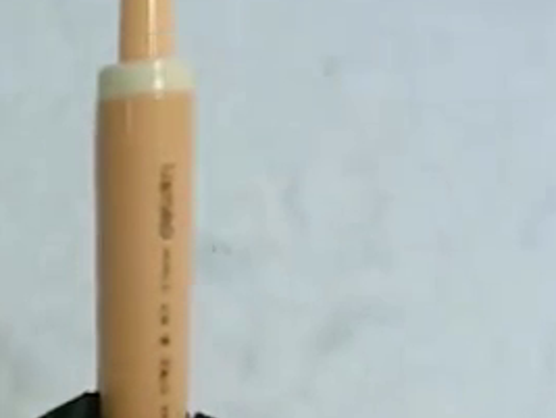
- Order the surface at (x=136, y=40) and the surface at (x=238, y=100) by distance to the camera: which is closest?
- The surface at (x=136, y=40) is in front.
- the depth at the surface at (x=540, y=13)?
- It's 32.5 cm away.
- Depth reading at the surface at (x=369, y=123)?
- That's 27.9 cm.
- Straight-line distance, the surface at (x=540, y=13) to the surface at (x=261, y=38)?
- Best guess: 10.2 cm.
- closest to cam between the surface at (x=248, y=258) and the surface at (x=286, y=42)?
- Pretty sure it's the surface at (x=248, y=258).
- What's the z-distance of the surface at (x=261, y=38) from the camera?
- Around 28.0 cm.
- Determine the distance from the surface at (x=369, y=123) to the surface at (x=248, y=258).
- Straight line: 6.1 cm.
